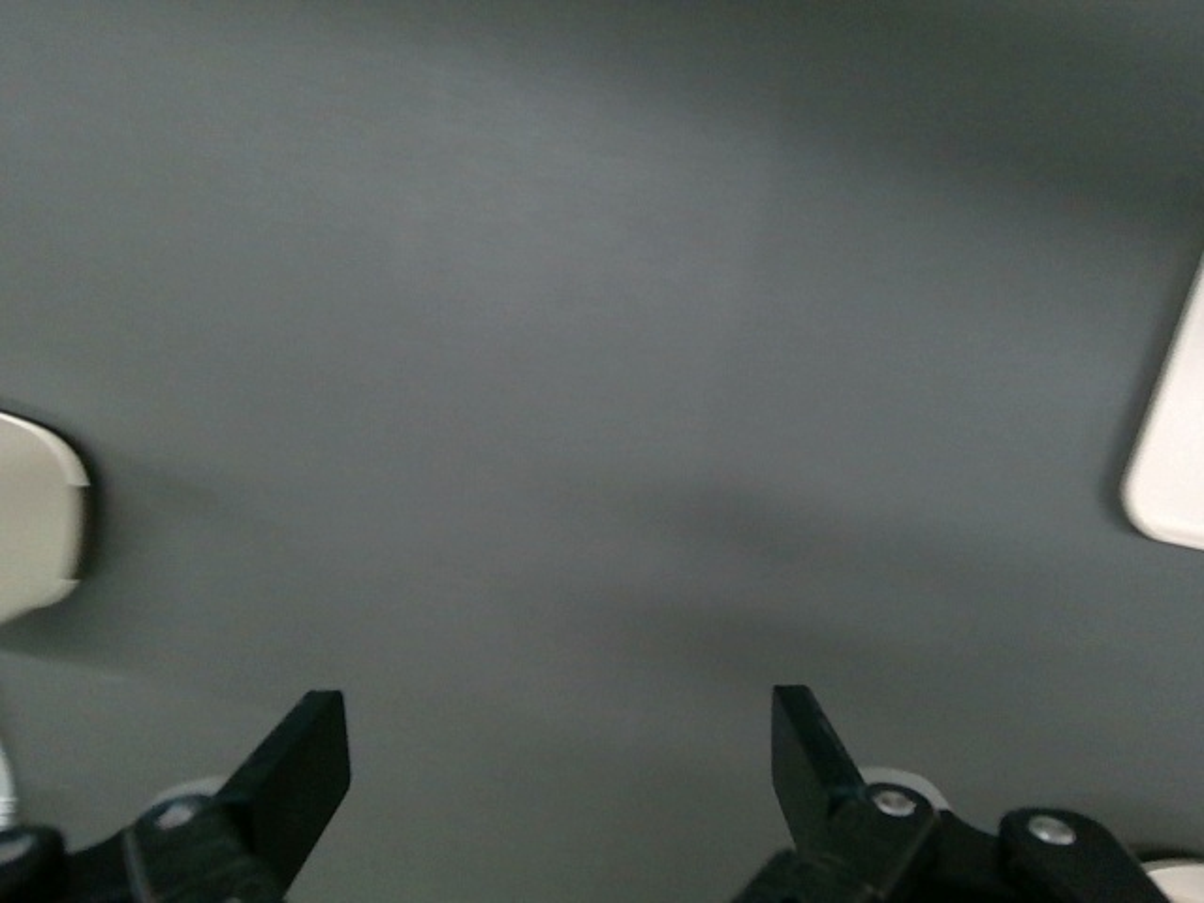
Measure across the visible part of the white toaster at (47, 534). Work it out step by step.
Real span ≈ 12.1 cm
Edges: (47, 429), (47, 606)
Span in the image = 606 − 429 = 177 px
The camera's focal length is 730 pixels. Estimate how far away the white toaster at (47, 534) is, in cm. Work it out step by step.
Distance = focal length × real span / span in the image = 730 × 12.1 / 177 = 49.9 cm
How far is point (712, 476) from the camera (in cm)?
48.3
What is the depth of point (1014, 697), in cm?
50.2
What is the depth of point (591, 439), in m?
0.483
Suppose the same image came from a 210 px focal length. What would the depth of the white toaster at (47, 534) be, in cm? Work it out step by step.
Distance = focal length × real span / span in the image = 210 × 12.1 / 177 = 14.4 cm
